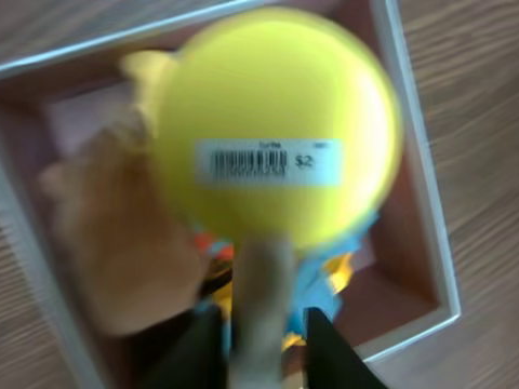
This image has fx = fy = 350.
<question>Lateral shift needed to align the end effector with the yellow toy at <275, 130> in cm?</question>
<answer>right: 0.3</answer>
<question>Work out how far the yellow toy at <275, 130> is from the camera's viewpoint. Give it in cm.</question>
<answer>7.4</answer>
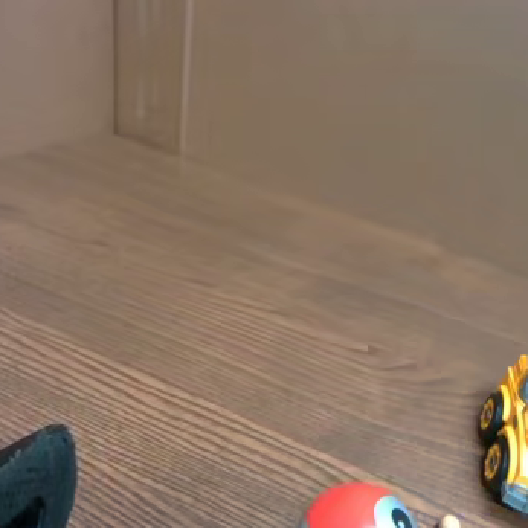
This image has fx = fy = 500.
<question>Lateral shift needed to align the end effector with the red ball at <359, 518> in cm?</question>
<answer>right: 1.7</answer>
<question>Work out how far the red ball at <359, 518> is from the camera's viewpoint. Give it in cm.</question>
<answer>21.4</answer>
